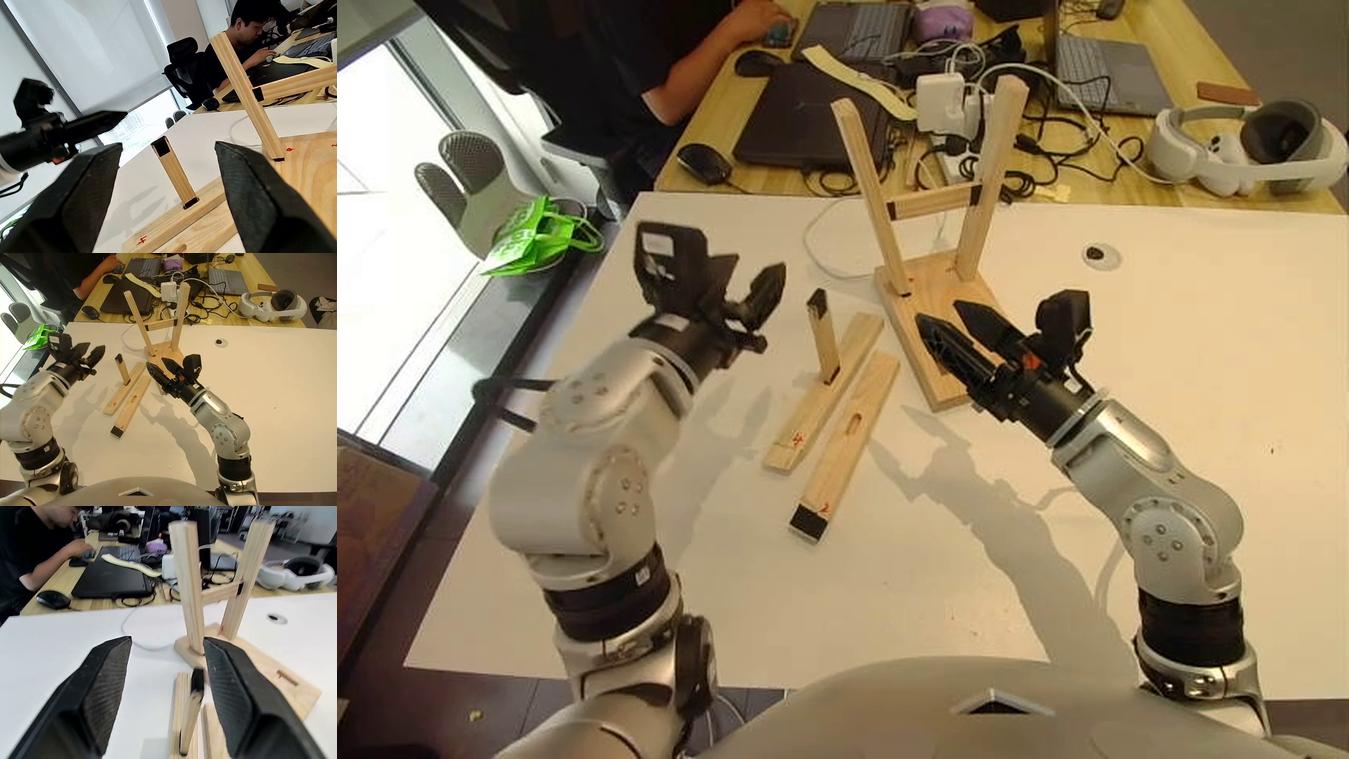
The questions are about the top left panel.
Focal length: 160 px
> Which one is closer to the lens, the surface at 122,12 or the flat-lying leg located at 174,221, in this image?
flat-lying leg located at 174,221
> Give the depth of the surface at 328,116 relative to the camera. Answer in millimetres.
315
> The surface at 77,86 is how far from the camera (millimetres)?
1246
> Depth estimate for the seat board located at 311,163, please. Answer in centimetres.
22.2
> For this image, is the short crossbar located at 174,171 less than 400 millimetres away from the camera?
yes
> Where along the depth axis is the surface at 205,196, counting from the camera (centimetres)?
26.6
